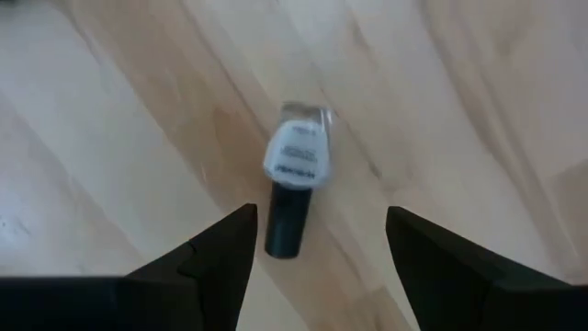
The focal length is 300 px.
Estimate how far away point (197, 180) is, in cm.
13.1
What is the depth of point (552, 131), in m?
0.13
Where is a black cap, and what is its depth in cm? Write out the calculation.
Pixel: (290, 200)
Edge pixels: (268, 218), (303, 225)
Size in pixels = √((303 - 268)² + (225 - 218)²) = 36 px
Actual size ≈ 1.5 cm
Depth = focal length · actual size / size in pixels = 300 · 1.5 / 36 = 12.5 cm
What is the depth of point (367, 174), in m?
0.13
